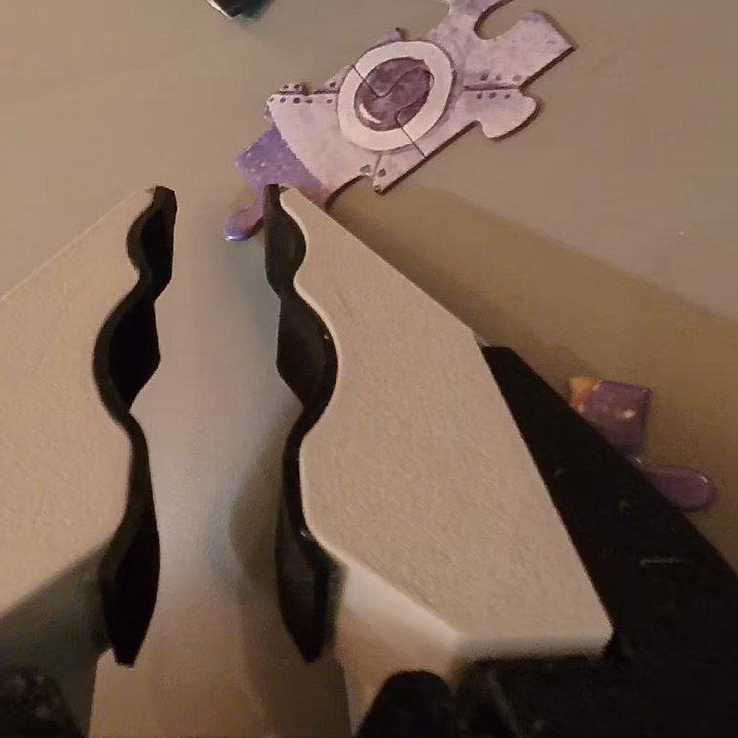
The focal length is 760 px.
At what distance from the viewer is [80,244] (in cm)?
10.8

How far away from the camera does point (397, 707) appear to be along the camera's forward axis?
64 mm

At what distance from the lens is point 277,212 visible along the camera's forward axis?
127 millimetres

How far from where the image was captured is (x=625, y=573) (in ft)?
0.256

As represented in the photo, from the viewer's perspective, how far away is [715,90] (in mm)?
132

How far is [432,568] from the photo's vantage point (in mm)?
74

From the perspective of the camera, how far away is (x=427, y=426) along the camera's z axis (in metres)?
0.089

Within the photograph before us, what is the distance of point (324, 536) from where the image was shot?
0.075 m

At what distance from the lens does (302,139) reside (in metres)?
0.152
